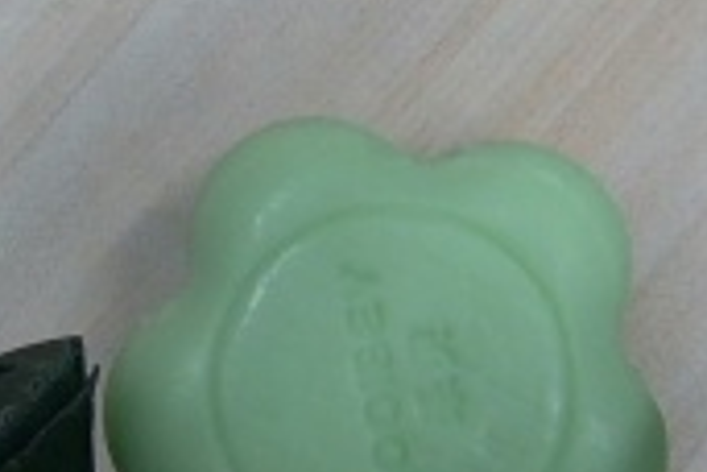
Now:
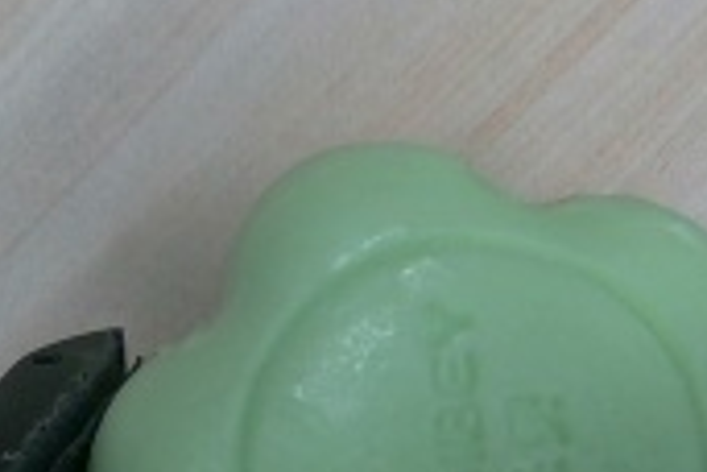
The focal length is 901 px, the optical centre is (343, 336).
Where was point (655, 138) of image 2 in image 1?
[602, 53]
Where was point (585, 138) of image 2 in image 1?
[533, 58]
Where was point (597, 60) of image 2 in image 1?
out of view
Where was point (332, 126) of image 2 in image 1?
[284, 63]
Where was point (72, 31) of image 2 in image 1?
out of view
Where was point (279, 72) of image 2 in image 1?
[228, 15]
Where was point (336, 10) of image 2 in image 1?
out of view
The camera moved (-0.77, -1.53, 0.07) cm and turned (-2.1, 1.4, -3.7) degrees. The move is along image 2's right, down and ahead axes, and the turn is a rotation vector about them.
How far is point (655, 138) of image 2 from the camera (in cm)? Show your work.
Match in image 1: (602, 53)
Lens distortion: small
Without the rotation = (602, 53) rotated by (2.1, -1.4, 3.7) degrees = (600, 35)
Parallax in y = 35 - 138 = -103 px
Pixels from centre = 35 - 336 = -301 px
Depth = (focal length * move down - pixels from centre * move ahead) / parallax = (901 * (-1.53) - (-301) * 0.07) / (-103) = (-1378.53 - (-21.07)) / (-103) = -1357.46 / (-103) = 13.2 cm
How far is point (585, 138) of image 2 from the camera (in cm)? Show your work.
Match in image 1: (533, 58)
Lens distortion: small
Without the rotation = (533, 58) rotated by (2.1, -1.4, 3.7) degrees = (531, 35)
Parallax in y = 35 - 138 = -103 px
Pixels from centre = 35 - 336 = -301 px
Depth = (focal length * move down - pixels from centre * move ahead) / parallax = (901 * (-1.53) - (-301) * 0.07) / (-103) = (-1378.53 - (-21.07)) / (-103) = -1357.46 / (-103) = 13.2 cm
